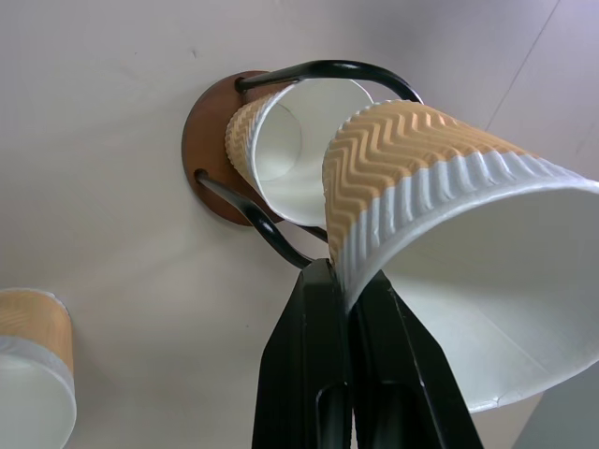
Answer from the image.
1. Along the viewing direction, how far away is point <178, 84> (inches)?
9.3 inches
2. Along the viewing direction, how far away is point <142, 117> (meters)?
0.233 meters
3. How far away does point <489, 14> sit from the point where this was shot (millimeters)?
326 millimeters
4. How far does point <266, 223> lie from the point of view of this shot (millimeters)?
163 millimeters
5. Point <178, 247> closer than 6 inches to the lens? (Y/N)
N
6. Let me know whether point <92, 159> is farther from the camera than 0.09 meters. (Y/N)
Y
